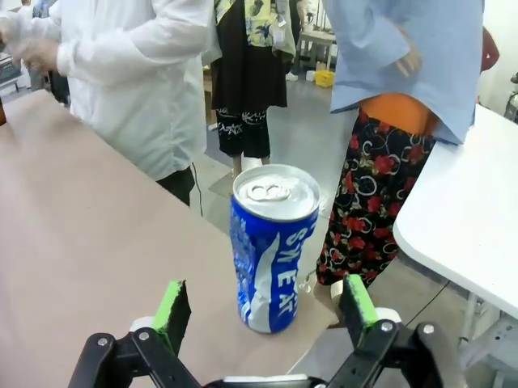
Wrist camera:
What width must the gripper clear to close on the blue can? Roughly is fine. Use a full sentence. A grasp on the blue can requires a jaw opening of about 0.05 m.
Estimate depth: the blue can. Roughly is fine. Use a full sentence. Along the camera's viewing axis, the blue can is 0.16 m out.
